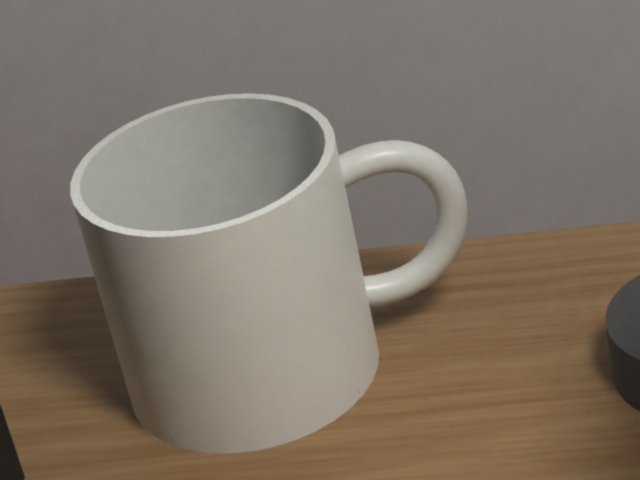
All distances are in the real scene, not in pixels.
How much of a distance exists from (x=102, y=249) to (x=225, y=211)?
0.254ft

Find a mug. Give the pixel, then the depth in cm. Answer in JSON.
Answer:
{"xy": [251, 285], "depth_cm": 57.8}

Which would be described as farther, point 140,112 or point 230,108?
point 140,112

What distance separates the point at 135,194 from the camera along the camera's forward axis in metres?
0.637

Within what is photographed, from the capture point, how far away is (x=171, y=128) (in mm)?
635

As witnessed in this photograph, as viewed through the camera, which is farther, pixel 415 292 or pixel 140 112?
pixel 140 112

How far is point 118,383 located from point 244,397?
0.227 feet

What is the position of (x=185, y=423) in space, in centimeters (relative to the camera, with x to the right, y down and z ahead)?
(-4.1, 5.6, 60.9)

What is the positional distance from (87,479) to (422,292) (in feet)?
0.429

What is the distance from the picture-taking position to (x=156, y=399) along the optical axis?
2.002 feet

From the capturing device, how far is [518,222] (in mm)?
1030

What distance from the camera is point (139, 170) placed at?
0.635 meters

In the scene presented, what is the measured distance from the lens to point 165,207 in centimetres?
64.7

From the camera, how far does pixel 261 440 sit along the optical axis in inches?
23.90

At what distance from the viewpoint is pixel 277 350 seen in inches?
23.30

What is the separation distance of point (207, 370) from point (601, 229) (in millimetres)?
160

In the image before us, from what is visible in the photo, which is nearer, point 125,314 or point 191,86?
point 125,314

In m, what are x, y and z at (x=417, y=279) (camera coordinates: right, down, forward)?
(0.031, 0.013, 0.630)
